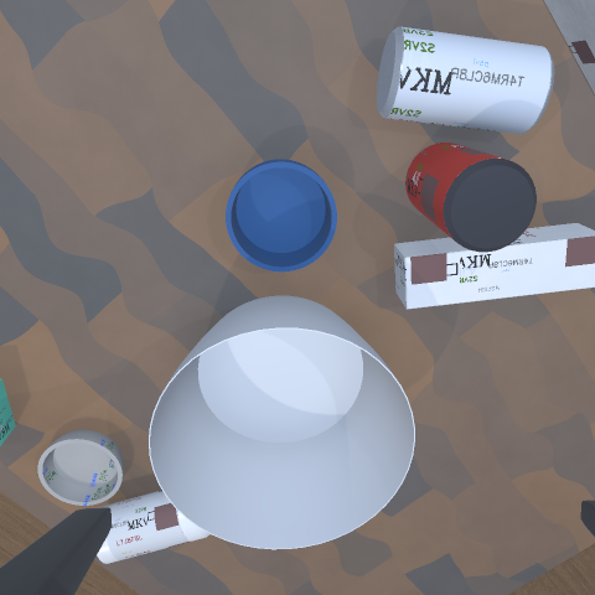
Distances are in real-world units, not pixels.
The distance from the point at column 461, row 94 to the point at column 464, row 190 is 84 mm.
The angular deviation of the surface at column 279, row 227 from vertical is 90 degrees.
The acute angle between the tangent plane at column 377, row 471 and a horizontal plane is 81 degrees.
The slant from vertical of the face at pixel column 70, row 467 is 90 degrees.
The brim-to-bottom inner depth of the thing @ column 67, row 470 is 19 mm.
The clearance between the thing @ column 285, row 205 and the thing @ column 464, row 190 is 67 mm.
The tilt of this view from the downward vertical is 22 degrees.
